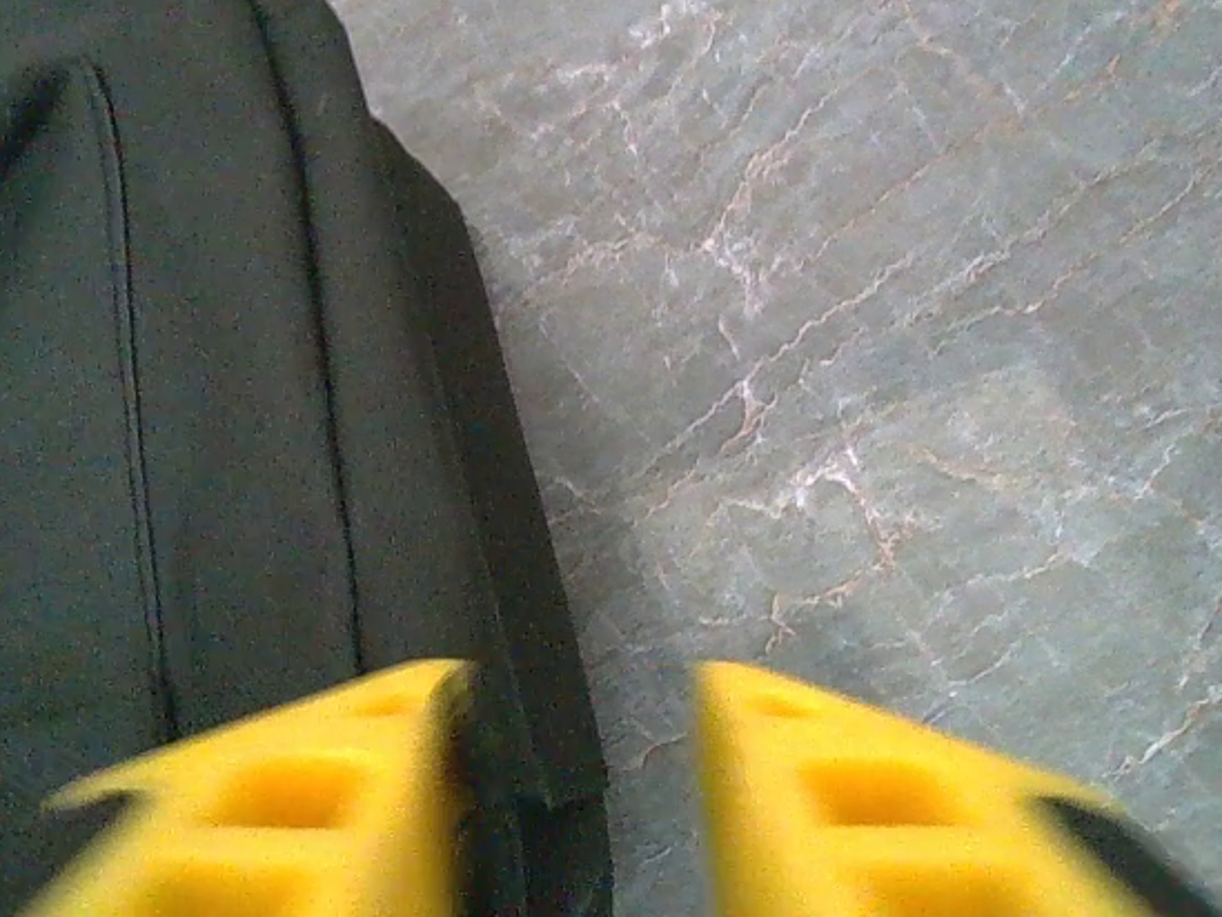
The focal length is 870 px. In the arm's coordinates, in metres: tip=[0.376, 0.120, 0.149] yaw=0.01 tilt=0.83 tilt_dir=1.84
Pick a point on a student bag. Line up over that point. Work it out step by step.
Student bag: at (132, 337)
Where the gripper would land: (732, 692)
Offset right in the image ≈ -0.087 m
Offset up in the image ≈ 0.059 m
Image right, in the arm's axes = (cos(yaw), sin(yaw)) = (cos(0.01), sin(0.01)) = (1.000, 0.010)
Image up, in the arm's axes = (-sin(yaw), cos(yaw)) = (-0.010, 1.000)
Move = offset right × image right + offset up × image up = -0.087 × (1.000, 0.010) + 0.059 × (-0.010, 1.000) = (-0.088, 0.058) m
New position = tip + move = (0.376, 0.120) + (-0.088, 0.058) = (0.288, 0.178) m
Length of the move = √((-0.088)² + 0.058²) = 0.105 m
Lined up already (within 0.02 m)? 0.105 ≥ 0.02, so no
